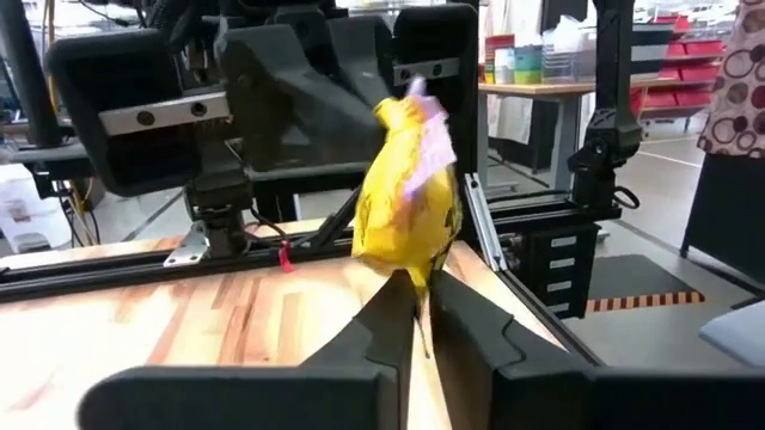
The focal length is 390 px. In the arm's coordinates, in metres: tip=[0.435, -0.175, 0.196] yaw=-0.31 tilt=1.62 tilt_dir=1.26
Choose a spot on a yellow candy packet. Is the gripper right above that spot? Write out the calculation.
Yellow candy packet: pixel (408, 221)
Spot straight below the gripper: (421, 285)
Error right in the picture: about -0.004 m
Error up in the picture: about -0.008 m (measured parallel to the ground, though from here the point appears above the landing spot)
Picture right, in the arm's axes = (cos(yaw), sin(yaw)) = (cos(-0.31), sin(-0.31)) = (0.952, -0.305)
Picture up, in the arm's axes = (-sin(yaw), cos(yaw)) = (0.305, 0.952)
Move = error right * picture right + error up * picture up = -0.004 * (0.952, -0.305) + (-0.008) * (0.305, 0.952) = (-0.006, -0.006) m
Target = tip + move = (0.435, -0.175) + (-0.006, -0.006) = (0.429, -0.181) m
Distance to move = sqrt((-0.006)^2 + (-0.006)^2) = 0.008 m
Lined up (within 0.02 m)? 0.008 < 0.02, so yes
